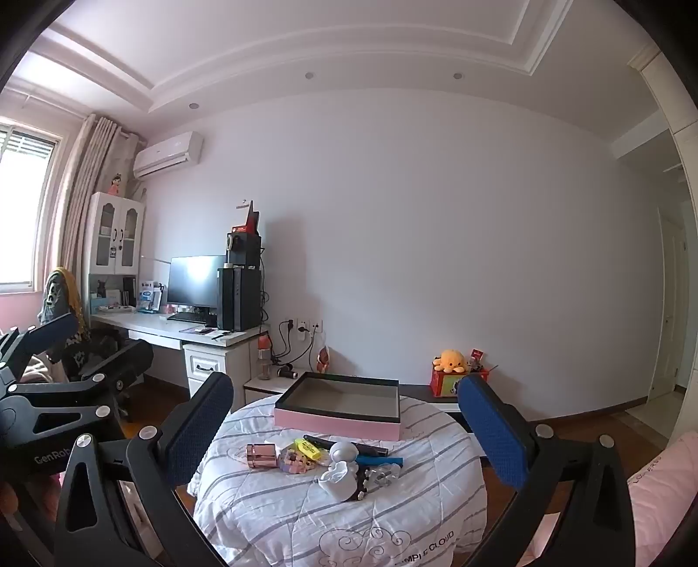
Find the distance between the surface at 415,343 and the camera.
Answer:
It's about 1.61m away.
How far is the surface at 327,236 from me, looking through this camera?
Answer:
1.67m from the camera.
I'm trying to tell which is farther from the camera, the surface at 489,341 or the surface at 396,502.
Answer:
Farther: the surface at 489,341
